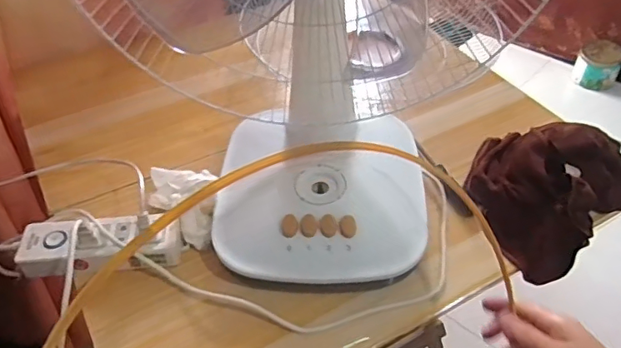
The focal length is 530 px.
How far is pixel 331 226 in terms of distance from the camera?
568 millimetres

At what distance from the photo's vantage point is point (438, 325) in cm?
107.4

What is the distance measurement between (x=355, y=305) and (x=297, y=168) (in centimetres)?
17.0

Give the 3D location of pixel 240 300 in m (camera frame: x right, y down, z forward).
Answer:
(-0.074, 0.134, 0.561)

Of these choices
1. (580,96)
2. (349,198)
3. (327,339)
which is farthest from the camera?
(580,96)

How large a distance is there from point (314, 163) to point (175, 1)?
47.6 cm

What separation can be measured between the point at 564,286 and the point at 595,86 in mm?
888

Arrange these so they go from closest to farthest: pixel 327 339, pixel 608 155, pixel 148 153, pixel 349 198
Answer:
pixel 327 339 → pixel 349 198 → pixel 608 155 → pixel 148 153

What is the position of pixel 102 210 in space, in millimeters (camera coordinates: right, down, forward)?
(-258, 45, 665)

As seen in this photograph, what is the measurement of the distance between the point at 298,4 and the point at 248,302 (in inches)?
12.42

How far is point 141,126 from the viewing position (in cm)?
78.5

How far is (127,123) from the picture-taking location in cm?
79.5

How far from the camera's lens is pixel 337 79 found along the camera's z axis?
24.49 inches

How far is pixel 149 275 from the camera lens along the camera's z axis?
0.592 m

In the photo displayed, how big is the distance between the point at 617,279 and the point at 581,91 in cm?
87.2

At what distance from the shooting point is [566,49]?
6.265ft

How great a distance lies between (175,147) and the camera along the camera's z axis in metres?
0.739

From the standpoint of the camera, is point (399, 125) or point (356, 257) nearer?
point (356, 257)

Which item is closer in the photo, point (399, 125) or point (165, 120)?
point (399, 125)

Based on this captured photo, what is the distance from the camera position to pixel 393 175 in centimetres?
62.0

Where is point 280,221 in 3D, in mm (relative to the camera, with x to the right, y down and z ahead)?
(-32, 52, 574)

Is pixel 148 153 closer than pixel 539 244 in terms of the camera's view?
No

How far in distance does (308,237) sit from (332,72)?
0.637 feet
